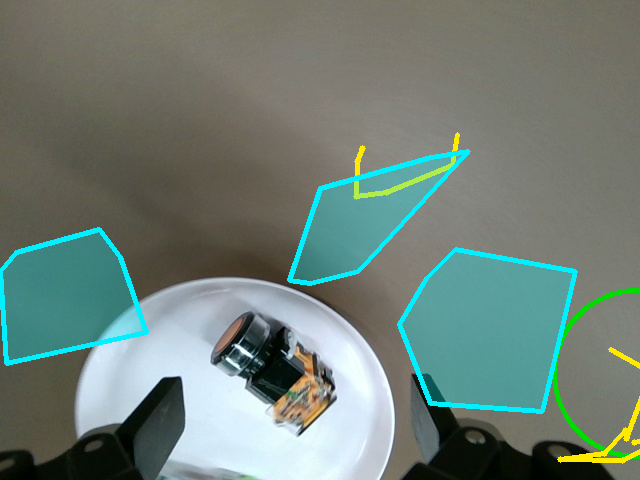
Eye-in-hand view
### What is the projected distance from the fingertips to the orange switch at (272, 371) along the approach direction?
3.9 cm.

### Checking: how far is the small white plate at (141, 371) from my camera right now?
23.2 cm.

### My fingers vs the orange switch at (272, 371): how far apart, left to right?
Left: 1.5 cm.

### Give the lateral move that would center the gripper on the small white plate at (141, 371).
Left: 9.7 cm.

